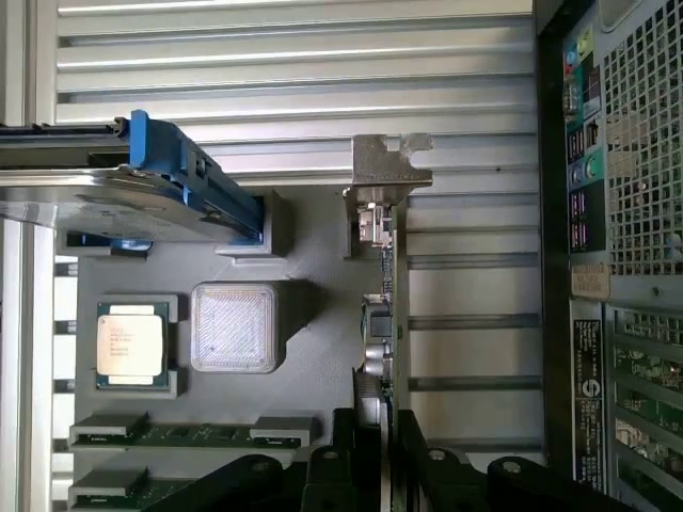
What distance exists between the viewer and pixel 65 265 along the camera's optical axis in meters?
0.29

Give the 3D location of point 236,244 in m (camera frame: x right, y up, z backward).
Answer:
(-0.060, 0.009, -0.242)

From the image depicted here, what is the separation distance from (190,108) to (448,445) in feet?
0.93

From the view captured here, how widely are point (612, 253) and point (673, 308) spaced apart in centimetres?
4.8

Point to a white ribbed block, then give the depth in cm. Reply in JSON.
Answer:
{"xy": [233, 325], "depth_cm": 13.0}

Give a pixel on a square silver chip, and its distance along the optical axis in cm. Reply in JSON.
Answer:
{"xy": [131, 342], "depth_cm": 25.9}

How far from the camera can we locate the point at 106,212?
17.2 centimetres

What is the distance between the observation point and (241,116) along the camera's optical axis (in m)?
0.29

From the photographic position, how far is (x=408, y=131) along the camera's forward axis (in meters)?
0.28

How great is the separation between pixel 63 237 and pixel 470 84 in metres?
0.27

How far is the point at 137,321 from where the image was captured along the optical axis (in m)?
0.26

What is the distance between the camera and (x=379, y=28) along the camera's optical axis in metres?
0.28

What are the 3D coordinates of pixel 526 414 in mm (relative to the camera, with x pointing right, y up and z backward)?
(119, -98, -266)

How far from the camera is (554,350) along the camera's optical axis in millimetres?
250

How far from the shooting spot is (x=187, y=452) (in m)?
0.24

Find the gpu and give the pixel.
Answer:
(387,299)

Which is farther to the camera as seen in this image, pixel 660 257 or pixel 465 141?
pixel 465 141

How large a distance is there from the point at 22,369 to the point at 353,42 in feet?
1.05

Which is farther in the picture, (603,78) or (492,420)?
(492,420)

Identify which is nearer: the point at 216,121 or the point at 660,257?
the point at 660,257
